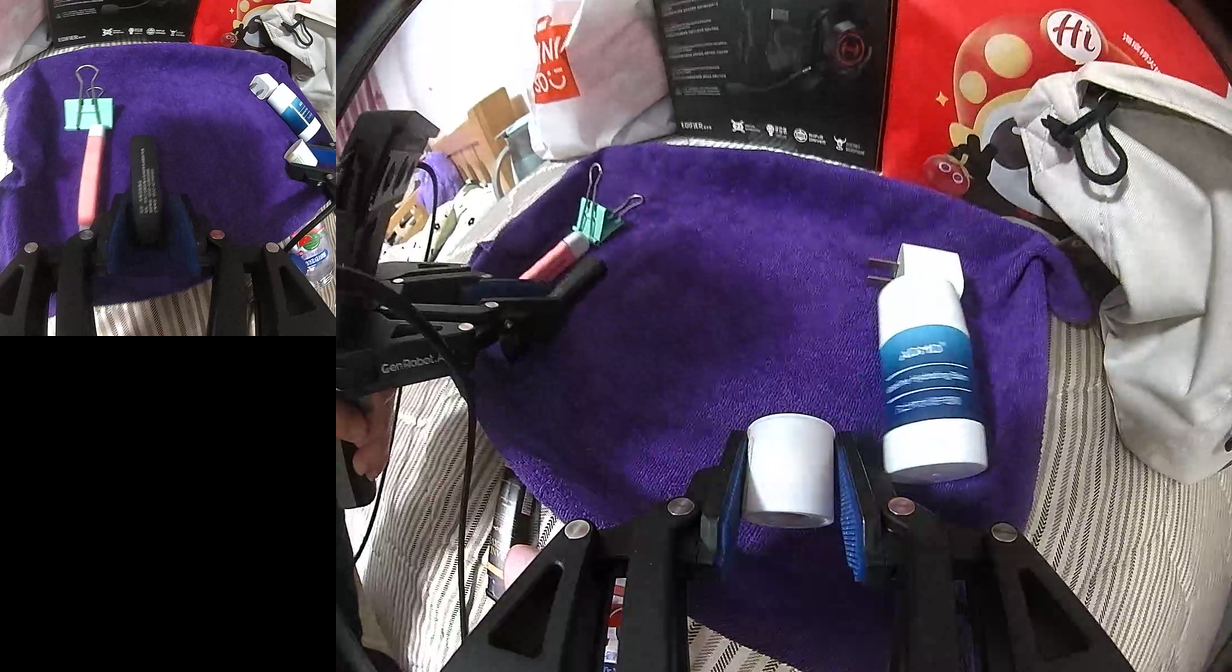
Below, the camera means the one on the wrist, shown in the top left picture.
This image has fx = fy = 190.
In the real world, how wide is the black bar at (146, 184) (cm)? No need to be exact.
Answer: roughly 2cm
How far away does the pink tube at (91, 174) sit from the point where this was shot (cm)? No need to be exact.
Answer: roughly 12cm
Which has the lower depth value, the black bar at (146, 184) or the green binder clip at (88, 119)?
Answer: the black bar
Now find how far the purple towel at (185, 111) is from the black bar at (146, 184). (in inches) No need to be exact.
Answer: roughly 3in
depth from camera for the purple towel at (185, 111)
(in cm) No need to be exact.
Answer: roughly 18cm
